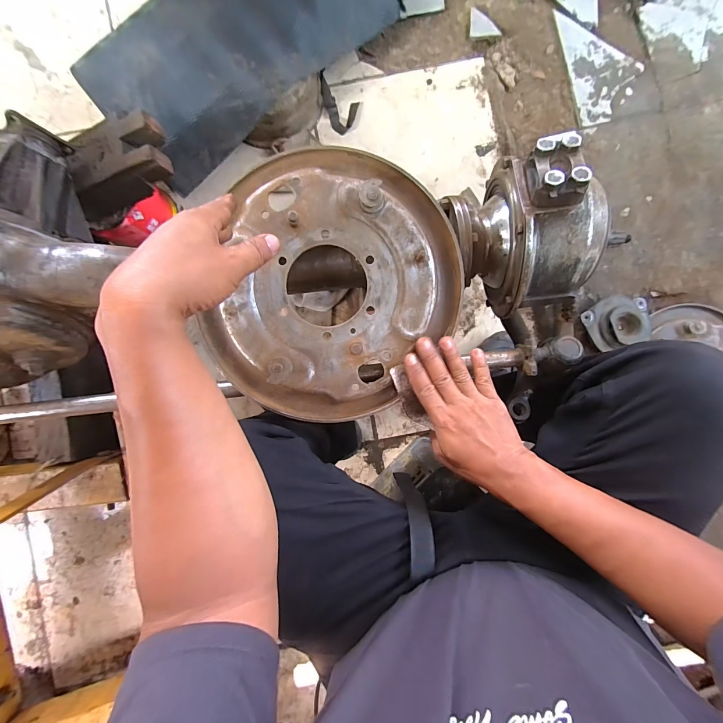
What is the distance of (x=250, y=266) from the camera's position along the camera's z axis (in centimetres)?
26.4

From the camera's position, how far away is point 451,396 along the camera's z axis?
0.359 metres

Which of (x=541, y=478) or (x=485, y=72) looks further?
(x=485, y=72)

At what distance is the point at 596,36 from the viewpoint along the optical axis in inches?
28.33

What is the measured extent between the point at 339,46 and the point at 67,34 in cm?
62.7

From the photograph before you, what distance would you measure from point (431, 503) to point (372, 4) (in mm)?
936

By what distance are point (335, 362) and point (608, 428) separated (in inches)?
11.54

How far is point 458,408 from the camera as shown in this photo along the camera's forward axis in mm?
353

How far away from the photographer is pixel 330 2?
626 millimetres

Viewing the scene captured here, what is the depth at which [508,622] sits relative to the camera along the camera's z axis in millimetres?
252

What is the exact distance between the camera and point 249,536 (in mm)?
226

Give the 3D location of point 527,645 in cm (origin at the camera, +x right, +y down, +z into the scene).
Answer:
(11.6, 19.8, 22.9)

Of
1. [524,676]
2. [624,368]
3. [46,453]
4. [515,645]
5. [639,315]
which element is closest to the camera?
[524,676]

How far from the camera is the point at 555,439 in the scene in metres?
0.383

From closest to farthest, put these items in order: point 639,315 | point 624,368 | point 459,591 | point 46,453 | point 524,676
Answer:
point 524,676, point 459,591, point 624,368, point 46,453, point 639,315

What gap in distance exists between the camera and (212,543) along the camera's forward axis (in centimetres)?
21.1

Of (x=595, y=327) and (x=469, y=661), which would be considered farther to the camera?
(x=595, y=327)

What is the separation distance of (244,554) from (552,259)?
0.414 m

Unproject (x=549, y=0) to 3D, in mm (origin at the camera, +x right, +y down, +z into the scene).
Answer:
(414, -792, 722)

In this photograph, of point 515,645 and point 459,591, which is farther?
point 459,591

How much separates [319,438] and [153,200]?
58.0cm

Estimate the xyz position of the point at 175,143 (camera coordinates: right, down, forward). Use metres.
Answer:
(-0.340, -0.399, 0.601)

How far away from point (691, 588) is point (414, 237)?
0.375m
